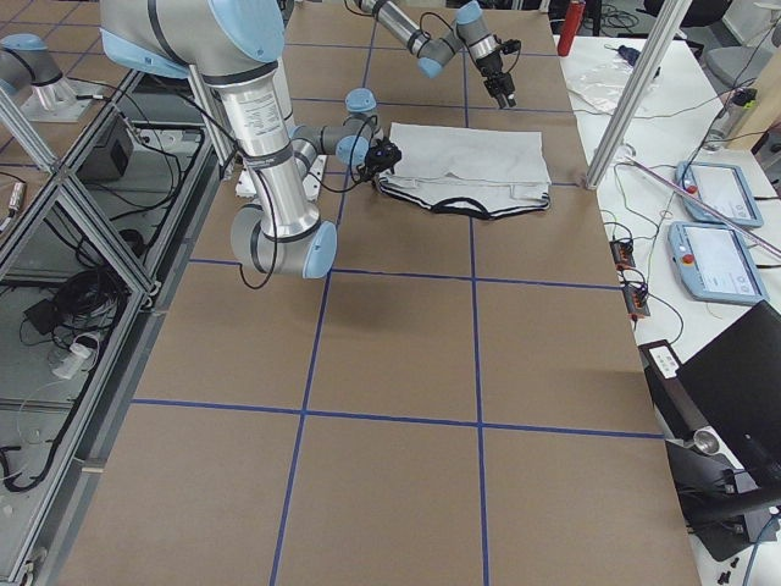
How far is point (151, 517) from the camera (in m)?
0.903
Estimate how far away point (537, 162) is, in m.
1.485
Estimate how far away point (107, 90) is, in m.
1.784
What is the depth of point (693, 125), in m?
1.810
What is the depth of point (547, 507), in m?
0.911
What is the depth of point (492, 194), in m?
1.423
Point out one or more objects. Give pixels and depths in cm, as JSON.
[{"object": "steel cup", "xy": [707, 440], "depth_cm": 105.9}, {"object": "aluminium frame post", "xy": [670, 20], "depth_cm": 101.5}, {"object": "clear plastic sheet", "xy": [603, 82], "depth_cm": 197.1}, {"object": "black laptop", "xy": [735, 381], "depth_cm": 87.1}, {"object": "red cylinder bottle", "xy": [572, 21], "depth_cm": 198.2}]
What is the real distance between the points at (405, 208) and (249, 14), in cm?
84.0
